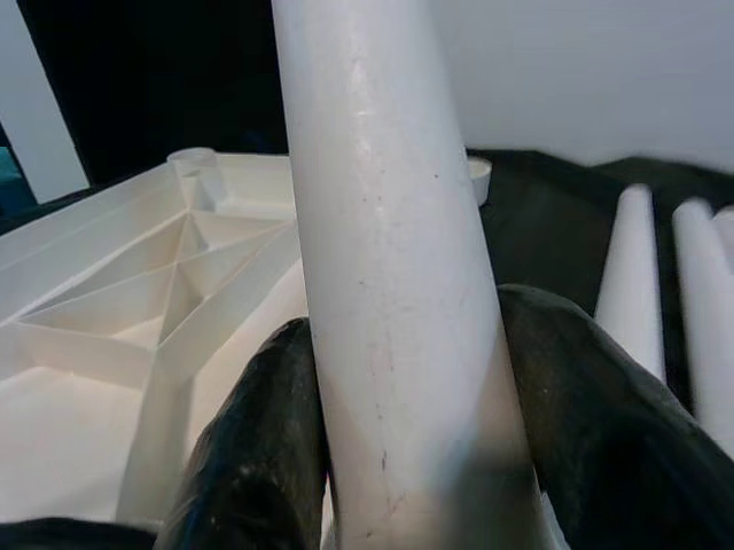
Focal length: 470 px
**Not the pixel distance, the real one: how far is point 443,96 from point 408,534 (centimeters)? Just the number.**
7.5

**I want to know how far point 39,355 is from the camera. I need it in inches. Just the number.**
8.7

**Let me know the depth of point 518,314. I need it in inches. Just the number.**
3.1

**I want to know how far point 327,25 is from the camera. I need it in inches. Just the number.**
3.4

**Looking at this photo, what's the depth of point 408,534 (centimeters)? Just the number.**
6.7

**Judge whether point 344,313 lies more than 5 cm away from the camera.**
Yes.

